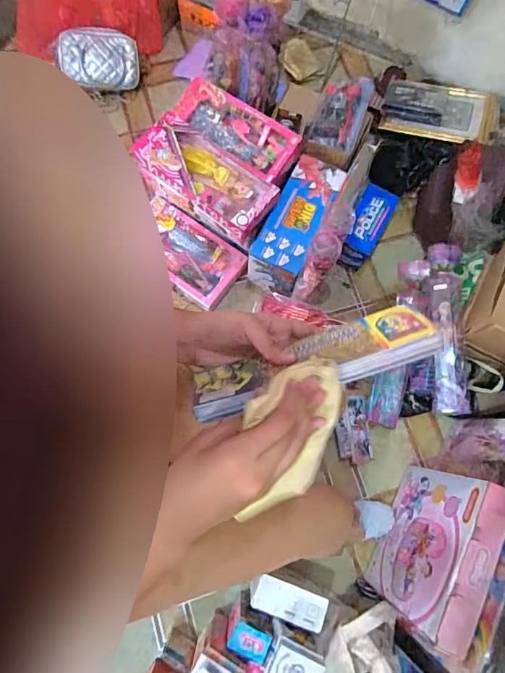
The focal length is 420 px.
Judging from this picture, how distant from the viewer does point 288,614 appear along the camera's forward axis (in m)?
0.83

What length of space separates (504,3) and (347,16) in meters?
0.43

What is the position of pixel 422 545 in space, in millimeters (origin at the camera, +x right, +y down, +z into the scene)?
(338, 414, 841)

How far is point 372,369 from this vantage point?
1.162 ft

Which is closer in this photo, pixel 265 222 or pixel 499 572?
pixel 499 572

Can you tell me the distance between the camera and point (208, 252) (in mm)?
1167

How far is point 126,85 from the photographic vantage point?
1.29m

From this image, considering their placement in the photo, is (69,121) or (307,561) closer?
(307,561)

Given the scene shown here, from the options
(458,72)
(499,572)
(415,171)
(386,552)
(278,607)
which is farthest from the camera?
(458,72)

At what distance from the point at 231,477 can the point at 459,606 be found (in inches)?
26.49

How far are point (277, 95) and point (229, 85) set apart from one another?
14.8 centimetres

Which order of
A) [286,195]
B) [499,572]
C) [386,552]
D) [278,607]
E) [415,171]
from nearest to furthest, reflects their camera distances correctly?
1. [499,572]
2. [278,607]
3. [386,552]
4. [286,195]
5. [415,171]

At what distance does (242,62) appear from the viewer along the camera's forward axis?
1.05m

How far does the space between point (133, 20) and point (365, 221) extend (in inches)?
38.08

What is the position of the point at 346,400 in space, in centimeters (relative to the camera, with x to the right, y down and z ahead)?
(24.2, 16.4, 108.5)

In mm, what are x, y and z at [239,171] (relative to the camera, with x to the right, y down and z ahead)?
(-32, -398, 1020)

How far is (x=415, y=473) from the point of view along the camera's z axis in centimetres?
100.0

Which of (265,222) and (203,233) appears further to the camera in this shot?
(203,233)

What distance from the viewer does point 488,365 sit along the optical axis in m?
1.06

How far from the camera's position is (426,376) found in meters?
1.05

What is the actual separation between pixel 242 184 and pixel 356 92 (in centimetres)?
44.8

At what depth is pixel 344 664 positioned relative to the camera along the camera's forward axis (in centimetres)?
78.0

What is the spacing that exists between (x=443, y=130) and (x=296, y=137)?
47.6cm
